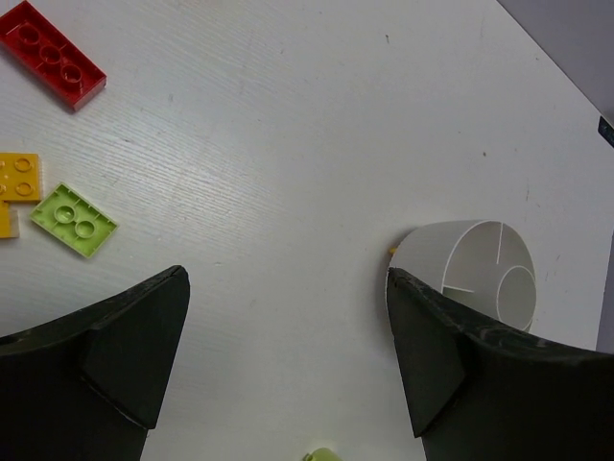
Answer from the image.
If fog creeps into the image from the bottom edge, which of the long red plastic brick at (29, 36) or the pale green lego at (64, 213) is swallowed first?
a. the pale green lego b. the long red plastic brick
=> a.
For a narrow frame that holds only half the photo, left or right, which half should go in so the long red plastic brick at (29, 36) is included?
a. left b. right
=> a.
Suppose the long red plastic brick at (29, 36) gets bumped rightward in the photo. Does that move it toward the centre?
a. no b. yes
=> b.
